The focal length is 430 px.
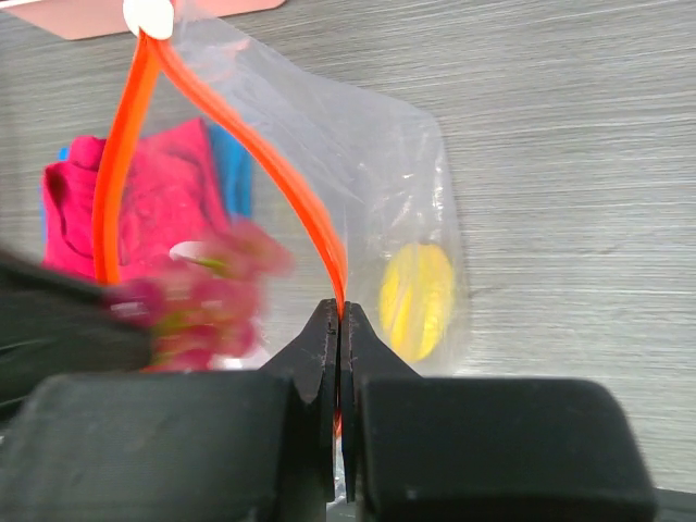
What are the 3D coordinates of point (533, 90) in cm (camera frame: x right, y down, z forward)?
(15.2, -14.1, 35.0)

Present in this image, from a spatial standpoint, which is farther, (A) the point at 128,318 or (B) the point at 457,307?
(B) the point at 457,307

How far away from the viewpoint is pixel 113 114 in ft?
1.512

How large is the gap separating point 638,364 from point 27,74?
69.4cm

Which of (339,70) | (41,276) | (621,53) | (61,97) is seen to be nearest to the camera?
(41,276)

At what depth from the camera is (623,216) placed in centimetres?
33.3

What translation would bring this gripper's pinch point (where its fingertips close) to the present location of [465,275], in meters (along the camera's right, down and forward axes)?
(0.103, -0.005, 0.216)

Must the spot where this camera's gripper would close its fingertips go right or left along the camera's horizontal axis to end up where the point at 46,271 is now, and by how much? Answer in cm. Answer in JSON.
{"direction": "left", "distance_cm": 9.1}

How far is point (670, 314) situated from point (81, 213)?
51.9 centimetres

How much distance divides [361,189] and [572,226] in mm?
179

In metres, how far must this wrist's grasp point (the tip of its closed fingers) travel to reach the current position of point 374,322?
0.233

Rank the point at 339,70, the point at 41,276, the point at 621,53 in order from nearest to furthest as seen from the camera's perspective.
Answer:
the point at 41,276 < the point at 621,53 < the point at 339,70

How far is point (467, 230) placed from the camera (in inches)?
14.36

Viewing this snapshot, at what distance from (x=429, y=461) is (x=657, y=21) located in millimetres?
426

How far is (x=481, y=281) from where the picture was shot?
362mm

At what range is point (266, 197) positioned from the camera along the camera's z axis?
1.356 feet

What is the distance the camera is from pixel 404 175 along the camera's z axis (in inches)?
14.82

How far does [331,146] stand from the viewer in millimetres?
394

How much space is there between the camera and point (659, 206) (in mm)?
327

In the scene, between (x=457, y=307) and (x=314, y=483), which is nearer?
(x=314, y=483)

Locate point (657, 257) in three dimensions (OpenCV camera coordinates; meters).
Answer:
(0.239, -0.003, 0.327)

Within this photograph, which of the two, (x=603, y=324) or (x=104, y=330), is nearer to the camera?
(x=104, y=330)

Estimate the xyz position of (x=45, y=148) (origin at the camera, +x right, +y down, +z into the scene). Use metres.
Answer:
(-0.352, -0.130, 0.487)

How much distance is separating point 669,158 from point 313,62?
0.310m

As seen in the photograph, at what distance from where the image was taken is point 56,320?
126mm

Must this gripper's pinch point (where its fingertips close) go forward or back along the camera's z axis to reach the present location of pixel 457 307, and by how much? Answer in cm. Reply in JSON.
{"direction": "forward", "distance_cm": 21.8}

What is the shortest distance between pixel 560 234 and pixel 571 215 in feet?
0.056
